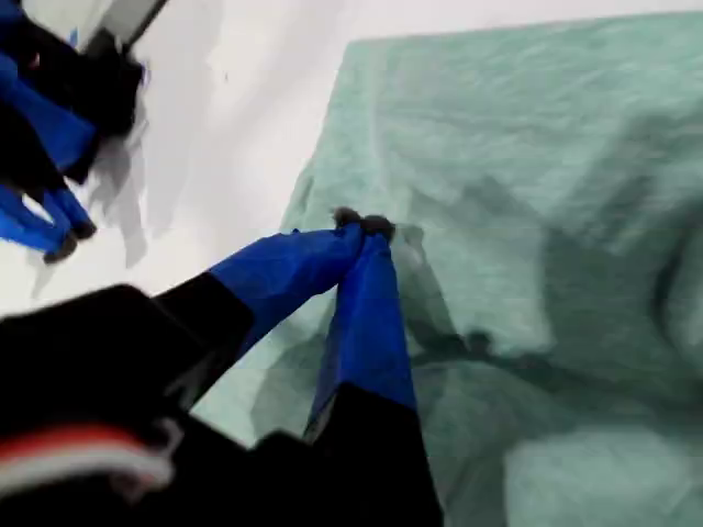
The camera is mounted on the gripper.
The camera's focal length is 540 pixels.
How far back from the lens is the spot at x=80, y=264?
361 millimeters
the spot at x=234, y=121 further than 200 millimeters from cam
yes
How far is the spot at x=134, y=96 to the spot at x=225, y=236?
162 millimeters
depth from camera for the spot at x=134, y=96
377 millimeters
